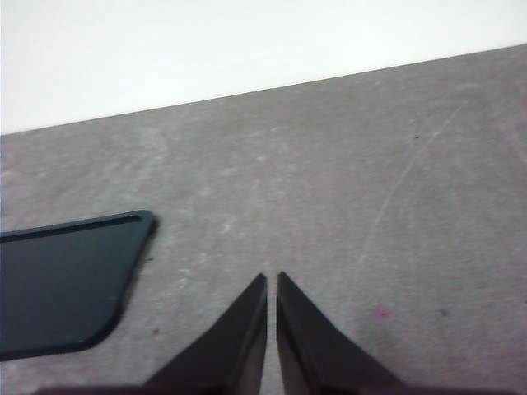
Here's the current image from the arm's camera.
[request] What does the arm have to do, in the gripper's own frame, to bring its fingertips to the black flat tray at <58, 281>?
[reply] Left 18.7 cm / down 11.6 cm / forward 17.5 cm.
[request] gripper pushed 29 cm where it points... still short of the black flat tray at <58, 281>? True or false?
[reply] False.
